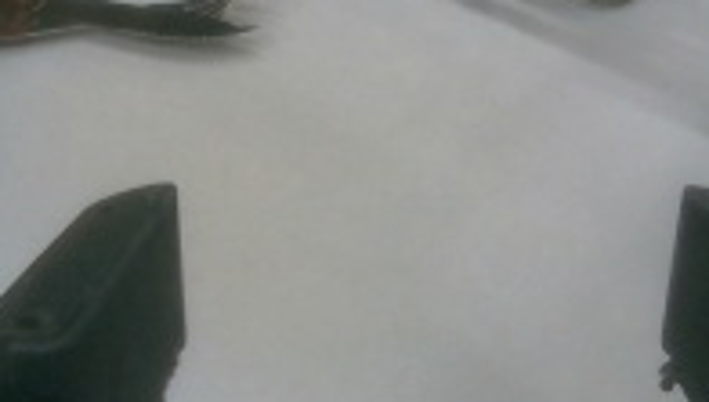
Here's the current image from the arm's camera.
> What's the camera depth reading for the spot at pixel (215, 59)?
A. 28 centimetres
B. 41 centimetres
A
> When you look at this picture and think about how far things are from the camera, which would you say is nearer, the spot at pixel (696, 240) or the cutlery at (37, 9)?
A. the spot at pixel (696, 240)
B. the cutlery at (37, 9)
A
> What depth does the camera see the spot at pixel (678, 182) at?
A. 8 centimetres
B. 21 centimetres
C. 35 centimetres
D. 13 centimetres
B
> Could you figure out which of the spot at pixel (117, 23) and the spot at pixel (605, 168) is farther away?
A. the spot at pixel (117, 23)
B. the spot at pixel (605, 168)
A
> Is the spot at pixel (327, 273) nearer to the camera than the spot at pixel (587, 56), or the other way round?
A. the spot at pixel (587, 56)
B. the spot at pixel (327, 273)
B
